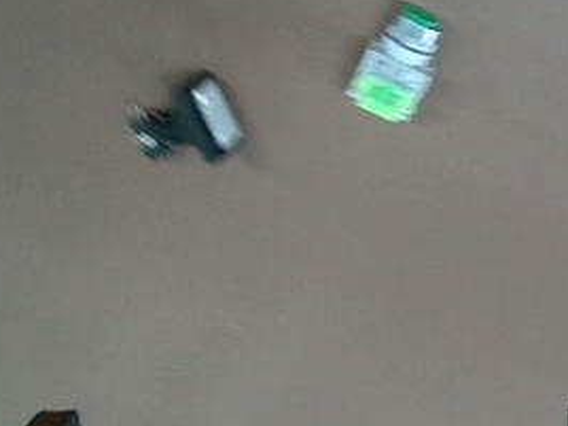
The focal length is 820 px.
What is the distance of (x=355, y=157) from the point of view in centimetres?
52.0

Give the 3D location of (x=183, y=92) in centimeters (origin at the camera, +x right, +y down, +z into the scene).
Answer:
(-5.9, -7.3, 49.6)

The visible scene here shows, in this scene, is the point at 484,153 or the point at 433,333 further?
the point at 433,333

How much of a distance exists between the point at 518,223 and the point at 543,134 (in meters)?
0.063

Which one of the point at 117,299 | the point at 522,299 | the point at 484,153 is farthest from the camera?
the point at 117,299

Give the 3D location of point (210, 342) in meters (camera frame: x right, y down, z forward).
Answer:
(-0.050, 0.089, 0.604)

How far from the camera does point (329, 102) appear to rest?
19.95 inches

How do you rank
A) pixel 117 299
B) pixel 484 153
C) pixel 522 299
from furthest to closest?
pixel 117 299, pixel 522 299, pixel 484 153

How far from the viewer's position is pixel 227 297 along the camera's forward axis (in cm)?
58.5

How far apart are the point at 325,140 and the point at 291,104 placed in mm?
31

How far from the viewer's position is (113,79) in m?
0.528

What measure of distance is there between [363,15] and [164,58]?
0.419 feet

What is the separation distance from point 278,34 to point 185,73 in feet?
0.214

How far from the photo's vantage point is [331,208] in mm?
539

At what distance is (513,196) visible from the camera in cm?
51.1

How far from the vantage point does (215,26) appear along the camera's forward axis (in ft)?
1.638

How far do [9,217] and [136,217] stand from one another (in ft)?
0.295

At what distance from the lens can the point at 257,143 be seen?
0.529 meters

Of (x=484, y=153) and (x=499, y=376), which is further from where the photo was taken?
(x=499, y=376)

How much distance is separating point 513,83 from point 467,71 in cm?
2.9

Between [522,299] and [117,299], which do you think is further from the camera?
[117,299]

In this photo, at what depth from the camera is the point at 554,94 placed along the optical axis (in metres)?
0.477

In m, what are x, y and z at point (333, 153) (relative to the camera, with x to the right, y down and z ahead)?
(0.032, -0.038, 0.522)
